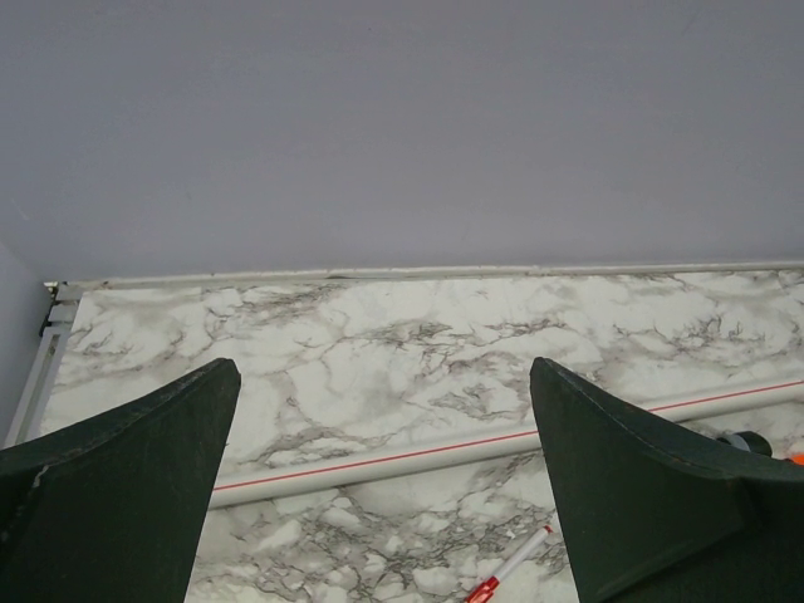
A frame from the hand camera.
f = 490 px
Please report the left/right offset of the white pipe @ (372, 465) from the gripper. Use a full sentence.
The lateral move that lines the hand up with the white pipe @ (372, 465) is 0.03 m left.
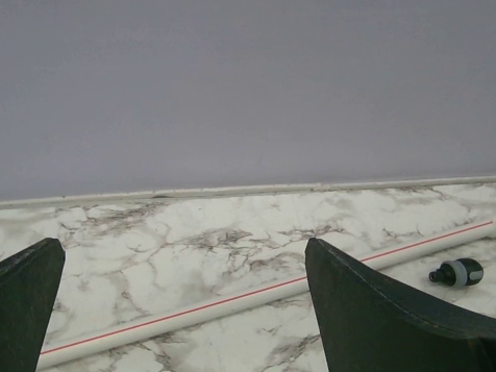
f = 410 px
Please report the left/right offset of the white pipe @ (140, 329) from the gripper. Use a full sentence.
The lateral move that lines the hand up with the white pipe @ (140, 329) is 0.07 m left.
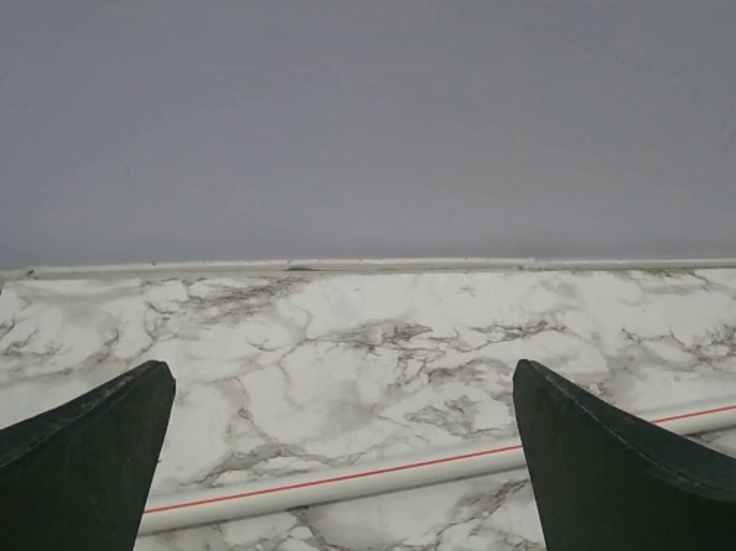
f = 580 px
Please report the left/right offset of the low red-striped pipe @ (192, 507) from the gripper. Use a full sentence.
The lateral move that lines the hand up with the low red-striped pipe @ (192, 507) is 0.14 m left.
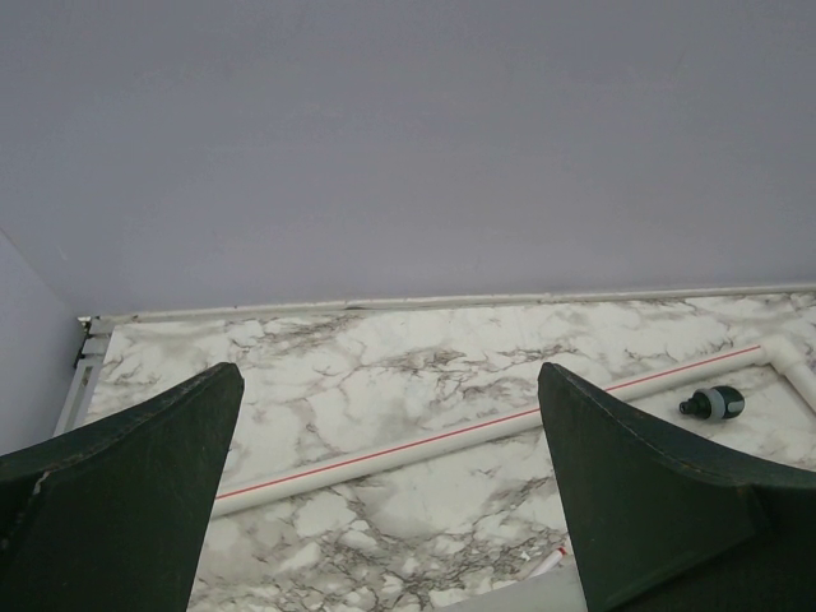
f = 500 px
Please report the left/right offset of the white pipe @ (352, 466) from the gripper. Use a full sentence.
The lateral move that lines the hand up with the white pipe @ (352, 466) is 0.06 m left.
